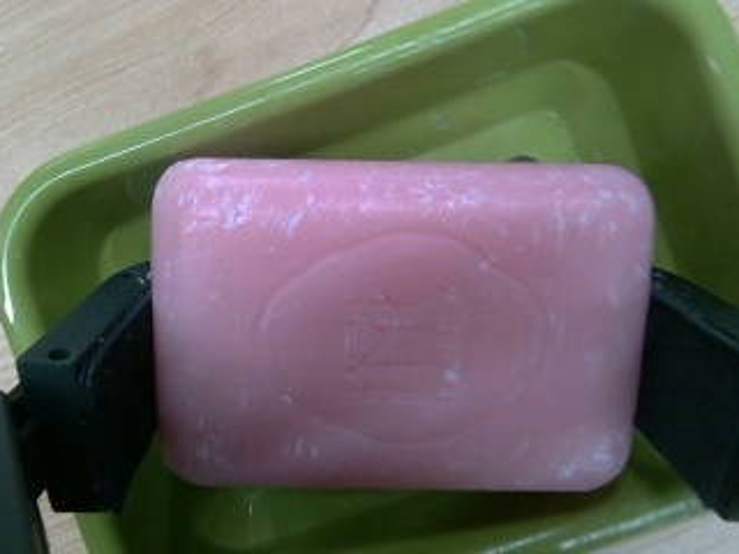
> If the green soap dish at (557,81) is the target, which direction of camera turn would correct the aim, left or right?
right
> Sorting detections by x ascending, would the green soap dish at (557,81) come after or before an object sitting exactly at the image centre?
after
